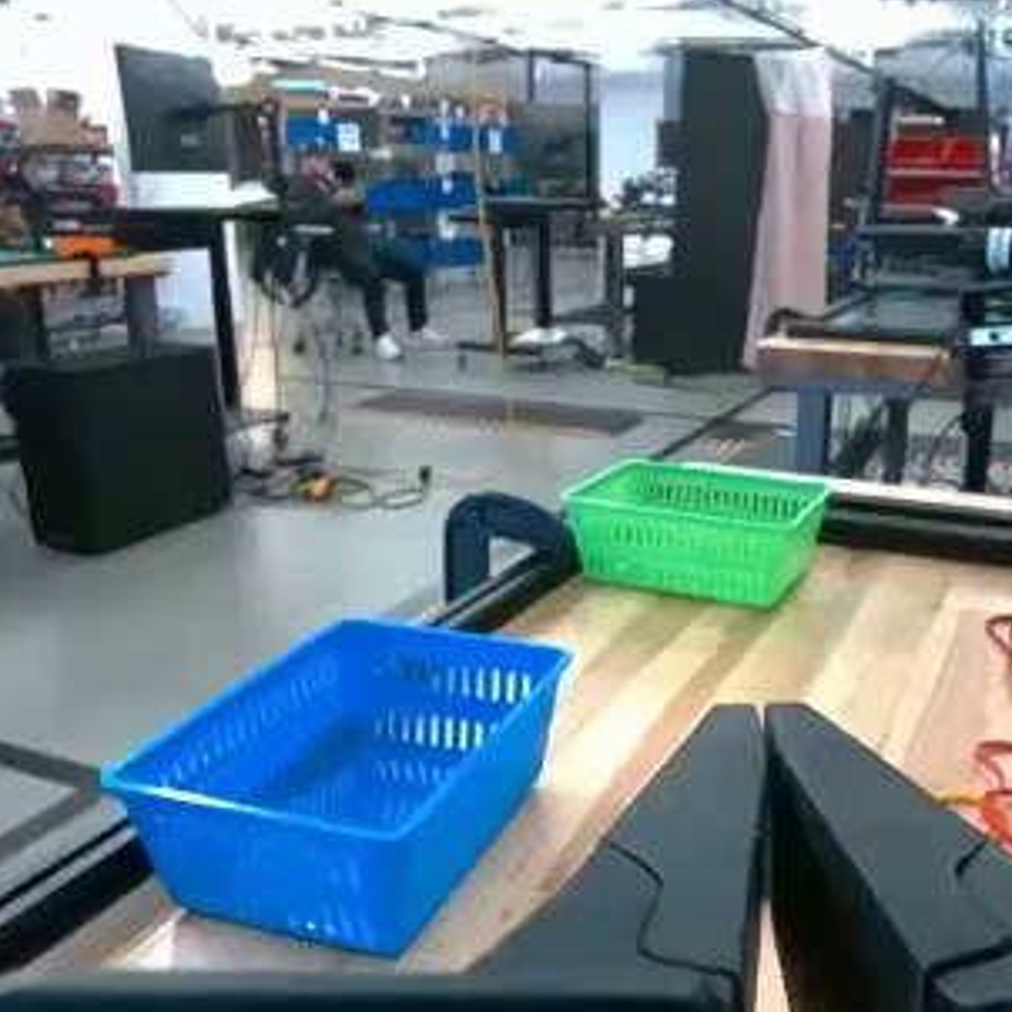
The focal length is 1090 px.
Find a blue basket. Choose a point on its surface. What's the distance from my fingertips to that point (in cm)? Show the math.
Where the fingertips would meet: at (771, 759), depth ~ 11.0 cm
Blue basket: at (273, 839), depth ~ 33.7 cm
Forward = object depth - fingertip depth = 33.7 - 11.0 = 22.7 cm
Right of the fingertips ~ -13.4 cm
Down from the fingertips ~ 6.5 cm
Straight-line distance = sqrt(forward**2 + right**2 + down**2) = sqrt(22.7**2 + (-13.4)**2 + 6.5**2) = 27.1 cm
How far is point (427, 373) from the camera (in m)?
5.670
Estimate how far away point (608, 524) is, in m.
0.679
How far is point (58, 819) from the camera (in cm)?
195.3
